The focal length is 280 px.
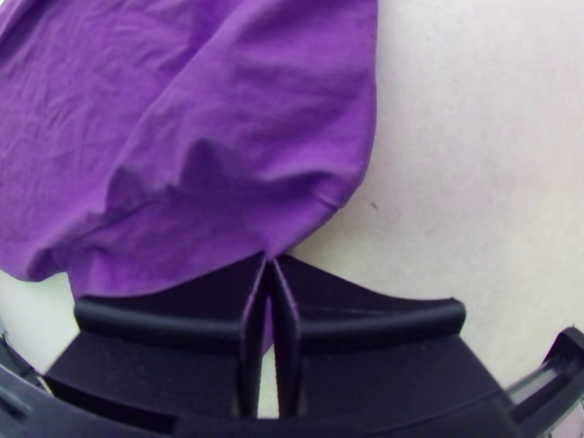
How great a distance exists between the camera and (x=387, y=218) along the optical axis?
0.12 meters

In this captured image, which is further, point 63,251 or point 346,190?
point 63,251

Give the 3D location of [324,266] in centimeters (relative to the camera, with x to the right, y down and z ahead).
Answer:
(1.5, 2.3, 13.2)

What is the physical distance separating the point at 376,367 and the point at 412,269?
0.10 metres

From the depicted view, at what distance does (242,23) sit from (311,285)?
4.14 inches

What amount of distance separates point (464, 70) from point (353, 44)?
0.06 meters

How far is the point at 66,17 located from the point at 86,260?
0.19 m

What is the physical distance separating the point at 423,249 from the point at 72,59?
24.6 centimetres

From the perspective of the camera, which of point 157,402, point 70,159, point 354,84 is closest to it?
point 157,402

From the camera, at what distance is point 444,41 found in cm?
9.5

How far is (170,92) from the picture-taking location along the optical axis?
11.0 cm

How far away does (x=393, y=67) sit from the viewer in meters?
0.10

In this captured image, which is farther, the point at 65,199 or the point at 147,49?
the point at 65,199

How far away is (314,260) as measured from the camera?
5.22 inches

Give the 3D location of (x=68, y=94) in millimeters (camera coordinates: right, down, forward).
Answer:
(-153, -81, 130)

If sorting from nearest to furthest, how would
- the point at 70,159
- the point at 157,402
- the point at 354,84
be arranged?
1. the point at 157,402
2. the point at 354,84
3. the point at 70,159

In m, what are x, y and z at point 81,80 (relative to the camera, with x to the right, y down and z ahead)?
(-0.137, -0.087, 0.126)

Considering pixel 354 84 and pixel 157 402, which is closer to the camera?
pixel 157 402

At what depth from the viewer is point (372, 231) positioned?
124 mm

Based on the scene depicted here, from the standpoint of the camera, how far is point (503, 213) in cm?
11.1

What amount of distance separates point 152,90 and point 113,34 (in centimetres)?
5.6

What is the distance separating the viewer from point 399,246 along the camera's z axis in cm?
12.4

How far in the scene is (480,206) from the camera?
0.368 ft
